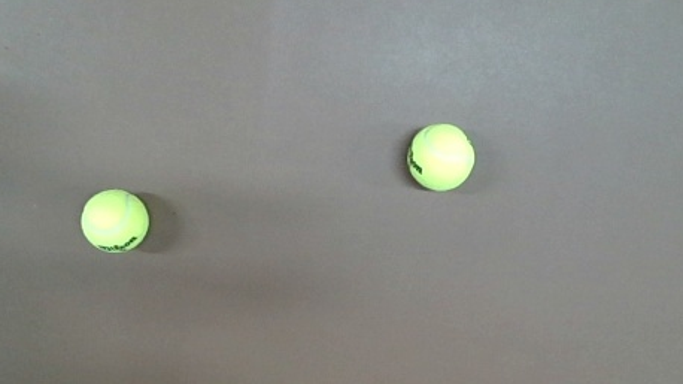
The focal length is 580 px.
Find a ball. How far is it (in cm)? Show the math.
Pixel: (442, 159)
Endpoints: (407, 157), (473, 157)
Size in pixels = 473 - 407 = 66 px
Physical size ≈ 6.7 cm
Distance = focal length * physical size / size in pixels = 580 * 6.7 / 66 = 58.9 cm
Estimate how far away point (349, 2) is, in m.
0.597
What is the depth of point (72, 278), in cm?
67.6
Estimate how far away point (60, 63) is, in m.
0.618
